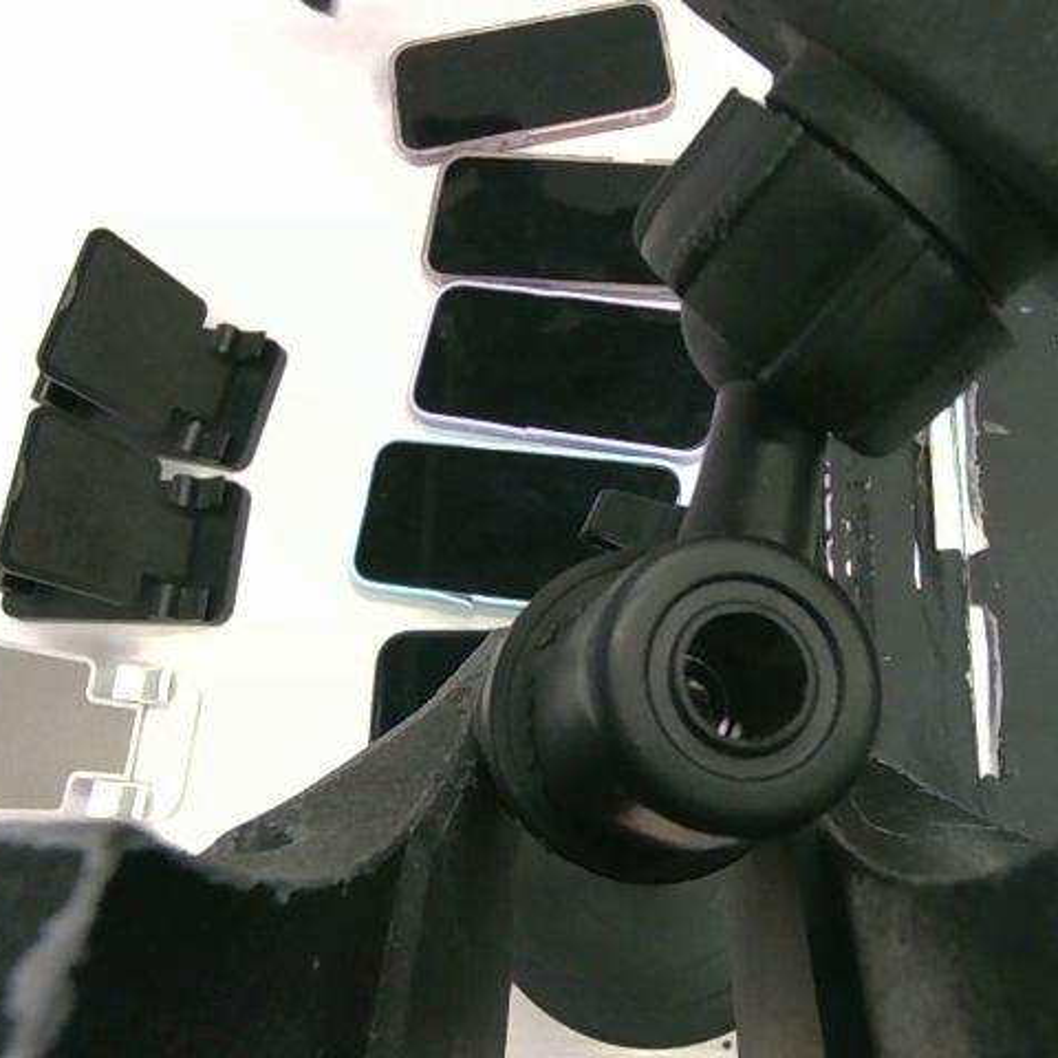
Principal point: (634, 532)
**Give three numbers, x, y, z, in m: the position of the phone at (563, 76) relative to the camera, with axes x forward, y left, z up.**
(0.507, 0.038, 0.244)

